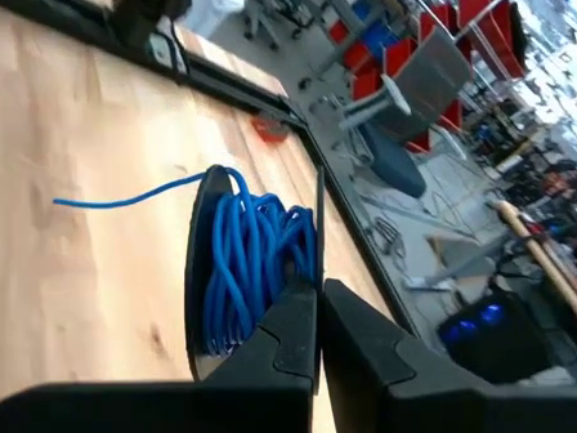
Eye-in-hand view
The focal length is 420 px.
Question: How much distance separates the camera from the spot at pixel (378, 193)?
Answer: approximately 3.3 meters

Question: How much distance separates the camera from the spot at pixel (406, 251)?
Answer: approximately 3.1 meters

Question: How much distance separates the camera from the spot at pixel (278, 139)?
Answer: approximately 0.7 meters

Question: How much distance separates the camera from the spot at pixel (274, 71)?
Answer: approximately 3.4 meters

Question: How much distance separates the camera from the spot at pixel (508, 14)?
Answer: approximately 2.9 meters

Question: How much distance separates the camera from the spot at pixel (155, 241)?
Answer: approximately 0.4 meters

